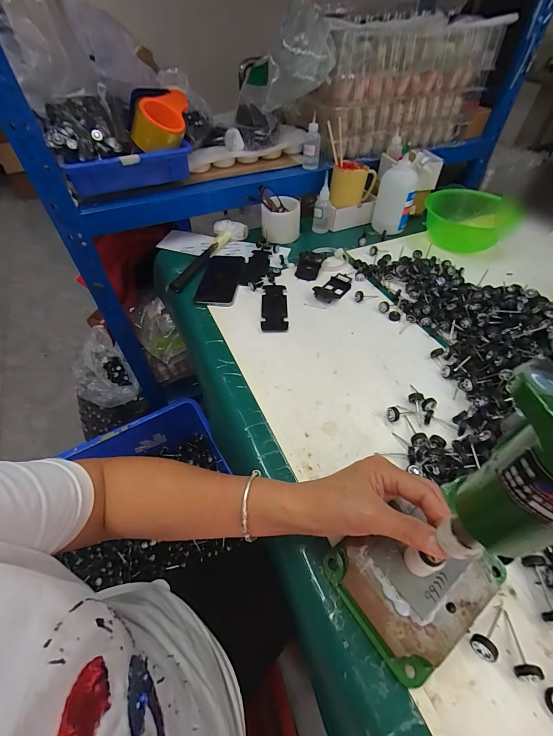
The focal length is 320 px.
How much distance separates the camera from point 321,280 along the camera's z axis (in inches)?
25.52

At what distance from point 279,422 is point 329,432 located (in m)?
0.069

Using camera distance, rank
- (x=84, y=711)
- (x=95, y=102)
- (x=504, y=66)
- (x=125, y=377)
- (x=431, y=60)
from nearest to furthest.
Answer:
(x=84, y=711) < (x=95, y=102) < (x=431, y=60) < (x=504, y=66) < (x=125, y=377)

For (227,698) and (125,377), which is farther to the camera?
(125,377)

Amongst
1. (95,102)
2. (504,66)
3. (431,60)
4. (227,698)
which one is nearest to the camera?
(227,698)

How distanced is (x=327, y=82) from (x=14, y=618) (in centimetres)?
93.8

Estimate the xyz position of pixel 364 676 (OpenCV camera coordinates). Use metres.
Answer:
(0.076, 0.266, 0.277)

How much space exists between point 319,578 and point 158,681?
0.159 meters

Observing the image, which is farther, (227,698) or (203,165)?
(203,165)

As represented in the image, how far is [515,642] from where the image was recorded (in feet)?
0.949

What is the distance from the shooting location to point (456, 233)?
76.5 centimetres

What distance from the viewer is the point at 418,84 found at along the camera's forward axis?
75.1 cm

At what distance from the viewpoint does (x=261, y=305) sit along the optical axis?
1.950 feet

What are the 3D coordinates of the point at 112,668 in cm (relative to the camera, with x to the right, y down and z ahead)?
(-10.7, 19.7, 21.0)

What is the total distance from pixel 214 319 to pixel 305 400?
9.32 inches

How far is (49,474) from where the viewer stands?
28.2 cm

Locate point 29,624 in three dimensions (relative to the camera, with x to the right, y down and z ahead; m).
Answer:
(-0.140, 0.146, 0.183)

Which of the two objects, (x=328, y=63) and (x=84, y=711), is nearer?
(x=84, y=711)

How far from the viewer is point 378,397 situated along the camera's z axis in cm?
46.6

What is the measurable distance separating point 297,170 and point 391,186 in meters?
0.227

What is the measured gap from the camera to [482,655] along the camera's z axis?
28.1 centimetres

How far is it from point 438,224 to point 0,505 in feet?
2.953

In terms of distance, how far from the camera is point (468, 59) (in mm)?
766
